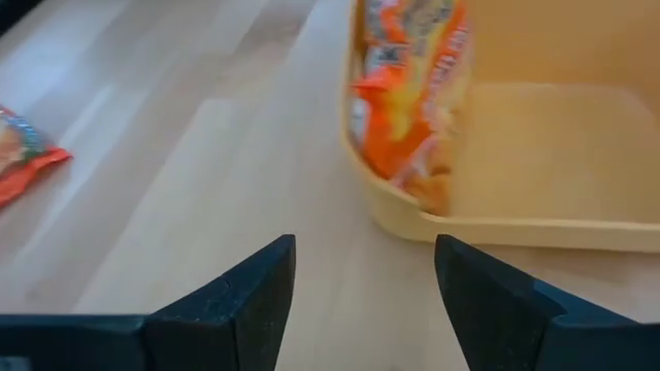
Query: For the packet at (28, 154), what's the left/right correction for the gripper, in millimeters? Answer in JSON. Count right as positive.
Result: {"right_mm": -218}
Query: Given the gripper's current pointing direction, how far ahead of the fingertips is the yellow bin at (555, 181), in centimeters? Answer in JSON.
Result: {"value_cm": 9.3}
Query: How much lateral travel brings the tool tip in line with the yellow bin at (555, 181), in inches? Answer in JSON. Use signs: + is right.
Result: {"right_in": 4.9}
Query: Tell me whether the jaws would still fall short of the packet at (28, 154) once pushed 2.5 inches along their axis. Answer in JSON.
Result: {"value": true}
